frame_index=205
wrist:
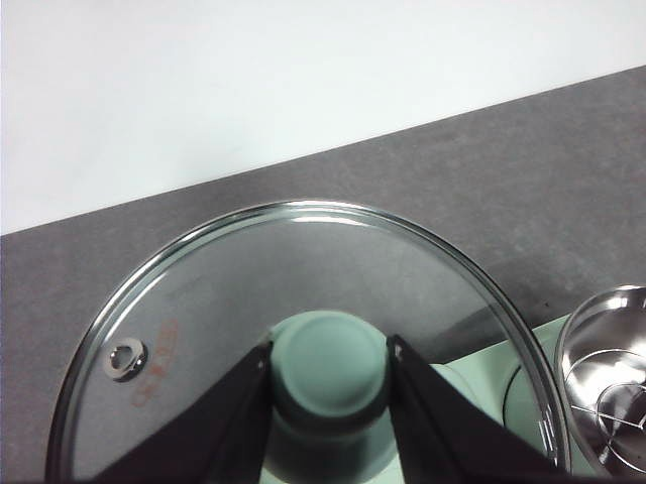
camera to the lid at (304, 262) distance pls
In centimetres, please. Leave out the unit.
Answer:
17.8
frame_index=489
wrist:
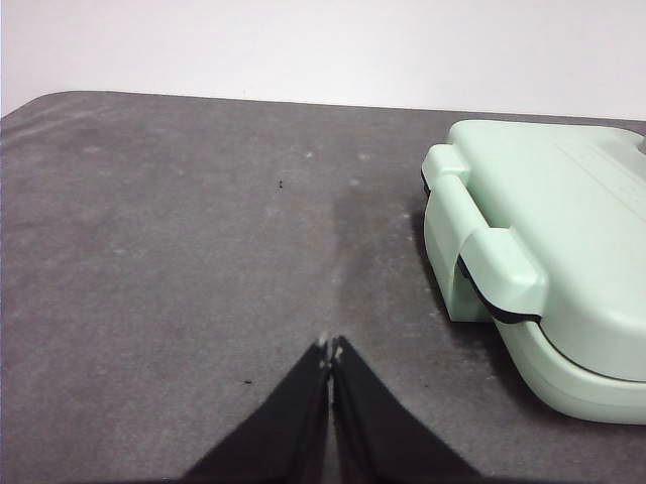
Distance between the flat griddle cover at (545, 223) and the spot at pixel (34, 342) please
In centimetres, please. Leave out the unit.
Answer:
29.7
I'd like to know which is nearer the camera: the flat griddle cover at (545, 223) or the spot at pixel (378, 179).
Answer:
flat griddle cover at (545, 223)
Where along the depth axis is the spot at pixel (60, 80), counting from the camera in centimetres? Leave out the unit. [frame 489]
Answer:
66.0
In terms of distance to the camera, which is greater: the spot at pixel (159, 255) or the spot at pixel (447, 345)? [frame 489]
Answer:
spot at pixel (159, 255)
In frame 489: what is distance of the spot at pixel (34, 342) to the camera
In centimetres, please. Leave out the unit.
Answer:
26.9
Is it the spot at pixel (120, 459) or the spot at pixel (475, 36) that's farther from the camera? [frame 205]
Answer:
spot at pixel (475, 36)
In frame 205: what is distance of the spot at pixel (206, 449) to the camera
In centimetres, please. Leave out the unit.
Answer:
7.4
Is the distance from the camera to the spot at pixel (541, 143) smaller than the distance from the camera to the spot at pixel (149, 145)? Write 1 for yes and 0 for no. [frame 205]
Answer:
0
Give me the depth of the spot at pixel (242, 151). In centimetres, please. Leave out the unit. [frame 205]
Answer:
53.2
